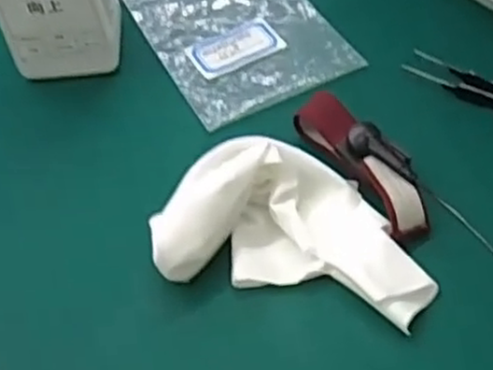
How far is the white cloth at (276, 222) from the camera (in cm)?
32.6
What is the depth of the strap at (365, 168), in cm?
35.3
